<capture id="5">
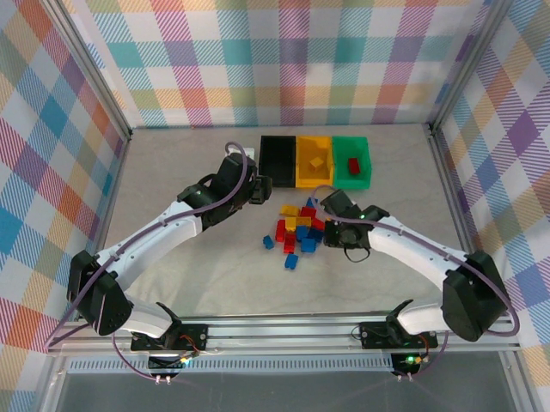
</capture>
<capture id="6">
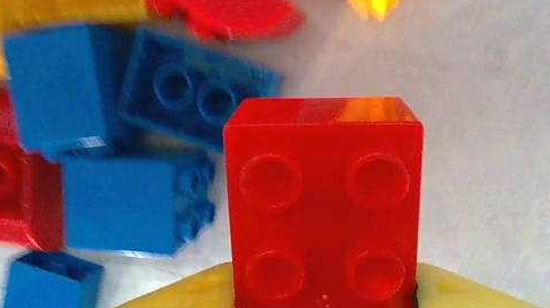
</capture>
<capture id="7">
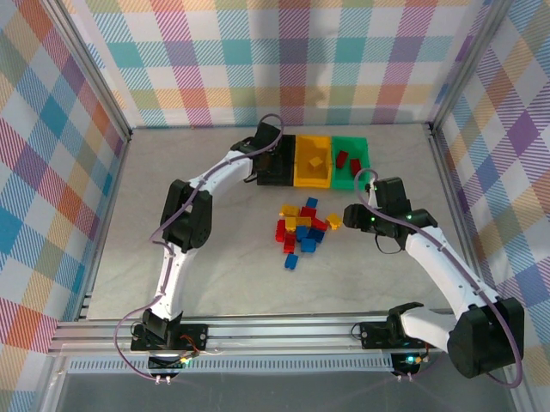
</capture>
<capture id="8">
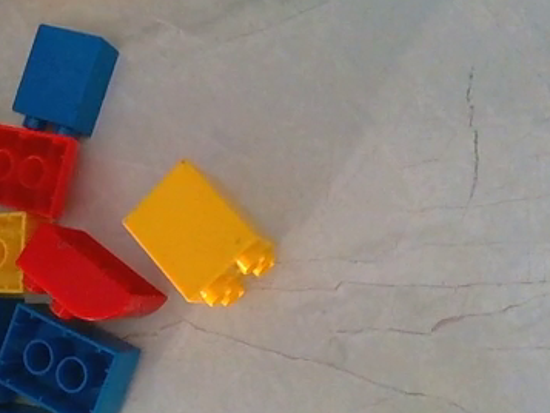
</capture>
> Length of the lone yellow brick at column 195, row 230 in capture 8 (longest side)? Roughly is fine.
5 centimetres
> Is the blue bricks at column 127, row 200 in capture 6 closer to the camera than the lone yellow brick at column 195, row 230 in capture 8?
Yep
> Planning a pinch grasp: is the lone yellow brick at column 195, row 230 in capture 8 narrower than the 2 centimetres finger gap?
Nope
